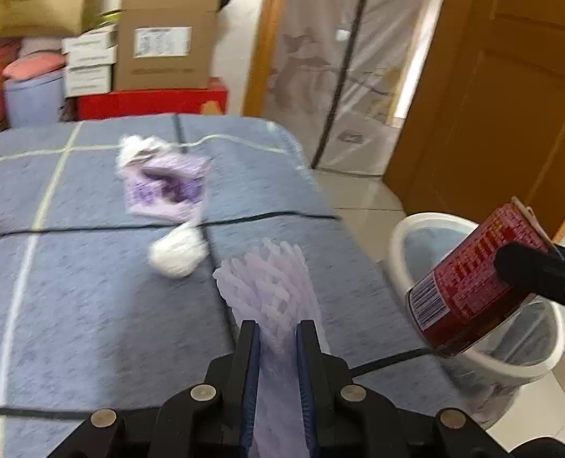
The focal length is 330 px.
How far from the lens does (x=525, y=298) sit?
12.2 centimetres

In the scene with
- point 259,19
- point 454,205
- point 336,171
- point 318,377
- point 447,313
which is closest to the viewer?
point 318,377

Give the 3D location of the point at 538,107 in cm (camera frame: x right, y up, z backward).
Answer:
(71.2, 35.1, -65.9)

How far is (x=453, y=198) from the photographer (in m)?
1.083

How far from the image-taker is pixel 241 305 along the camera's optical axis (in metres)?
0.149

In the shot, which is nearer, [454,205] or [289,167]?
[289,167]

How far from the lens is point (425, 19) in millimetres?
1162

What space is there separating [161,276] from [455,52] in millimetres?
1411

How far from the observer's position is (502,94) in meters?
0.817

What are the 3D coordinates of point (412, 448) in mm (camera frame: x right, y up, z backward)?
(31, -51, -59)

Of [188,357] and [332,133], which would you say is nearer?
[188,357]

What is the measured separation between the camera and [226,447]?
0.203 ft

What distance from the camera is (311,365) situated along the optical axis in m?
0.090

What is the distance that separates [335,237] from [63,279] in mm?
239

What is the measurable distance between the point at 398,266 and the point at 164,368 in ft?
0.712

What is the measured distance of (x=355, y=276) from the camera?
270mm

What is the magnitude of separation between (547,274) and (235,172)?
31.3 cm

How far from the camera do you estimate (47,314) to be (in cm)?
17.5

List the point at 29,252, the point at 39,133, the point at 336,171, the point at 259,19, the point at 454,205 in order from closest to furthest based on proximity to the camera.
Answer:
the point at 29,252
the point at 39,133
the point at 259,19
the point at 454,205
the point at 336,171

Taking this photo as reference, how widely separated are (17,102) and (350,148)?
138.6 cm

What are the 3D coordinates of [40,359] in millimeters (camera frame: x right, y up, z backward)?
(-149, -78, -149)

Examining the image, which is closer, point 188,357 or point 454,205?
point 188,357

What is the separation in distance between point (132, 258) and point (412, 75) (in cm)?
153.2
